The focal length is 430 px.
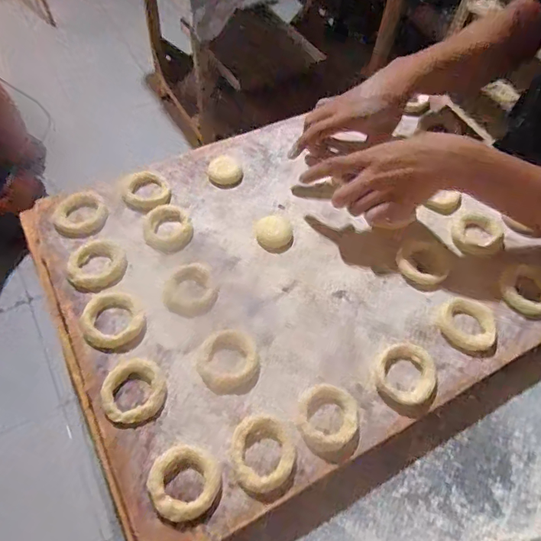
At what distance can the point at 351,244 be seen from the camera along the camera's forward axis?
515 millimetres

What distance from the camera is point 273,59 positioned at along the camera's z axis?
5.368ft

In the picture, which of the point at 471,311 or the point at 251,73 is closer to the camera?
the point at 471,311

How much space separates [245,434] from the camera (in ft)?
1.286

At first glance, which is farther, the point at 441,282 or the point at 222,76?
the point at 222,76

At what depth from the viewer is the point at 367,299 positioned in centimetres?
48.1

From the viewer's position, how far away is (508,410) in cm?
46.3

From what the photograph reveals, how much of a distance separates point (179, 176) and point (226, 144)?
0.091m

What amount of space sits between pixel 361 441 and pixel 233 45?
1.435 metres

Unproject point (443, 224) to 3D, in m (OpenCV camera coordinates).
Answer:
(0.215, -0.057, 0.536)

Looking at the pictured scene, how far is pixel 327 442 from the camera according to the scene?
385 millimetres

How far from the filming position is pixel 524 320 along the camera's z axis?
47.8cm

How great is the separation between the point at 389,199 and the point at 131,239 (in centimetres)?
29.5

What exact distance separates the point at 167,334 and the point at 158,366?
36 millimetres

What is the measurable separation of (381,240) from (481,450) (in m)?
0.246

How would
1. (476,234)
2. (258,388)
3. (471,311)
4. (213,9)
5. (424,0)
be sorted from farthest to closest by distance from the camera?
(424,0), (213,9), (476,234), (471,311), (258,388)

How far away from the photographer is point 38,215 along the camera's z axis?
511mm

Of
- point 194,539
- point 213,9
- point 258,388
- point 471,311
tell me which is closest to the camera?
point 194,539

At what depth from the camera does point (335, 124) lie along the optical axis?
519 millimetres

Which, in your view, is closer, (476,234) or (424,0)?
(476,234)

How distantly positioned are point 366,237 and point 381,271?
0.048 meters

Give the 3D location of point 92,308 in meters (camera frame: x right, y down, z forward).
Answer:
(-0.184, 0.039, 0.446)

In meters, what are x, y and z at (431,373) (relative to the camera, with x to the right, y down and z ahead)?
(0.160, 0.102, 0.430)
